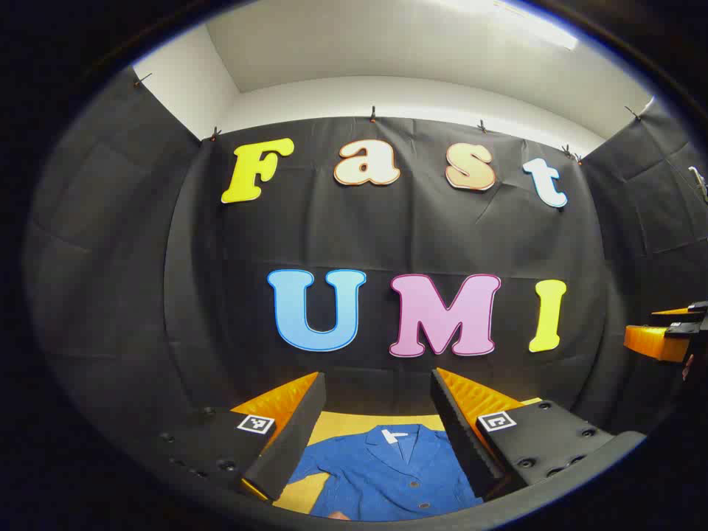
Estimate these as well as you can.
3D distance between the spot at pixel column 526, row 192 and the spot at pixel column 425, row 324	693 mm
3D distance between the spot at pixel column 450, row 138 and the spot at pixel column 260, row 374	1321 mm
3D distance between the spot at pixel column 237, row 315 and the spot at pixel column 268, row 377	298 mm
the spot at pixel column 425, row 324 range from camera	706 mm
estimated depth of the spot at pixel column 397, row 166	799 mm
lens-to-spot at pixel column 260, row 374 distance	778 mm
